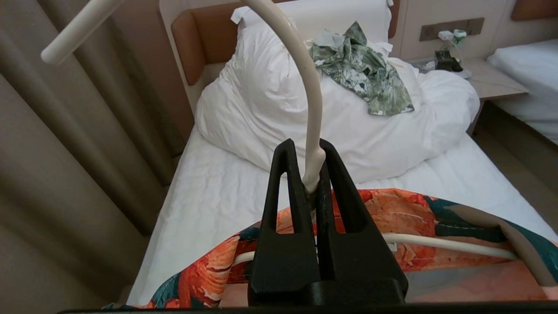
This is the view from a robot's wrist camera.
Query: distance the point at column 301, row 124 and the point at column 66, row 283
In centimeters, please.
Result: roughly 101.1 centimeters
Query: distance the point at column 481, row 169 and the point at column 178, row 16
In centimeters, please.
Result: roughly 150.0 centimeters
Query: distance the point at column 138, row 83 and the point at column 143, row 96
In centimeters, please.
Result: roughly 8.9 centimeters
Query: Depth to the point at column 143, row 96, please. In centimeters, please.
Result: roughly 184.0 centimeters
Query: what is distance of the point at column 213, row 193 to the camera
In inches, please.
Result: roughly 40.3 inches
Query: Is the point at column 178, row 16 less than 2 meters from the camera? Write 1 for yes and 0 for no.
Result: 1
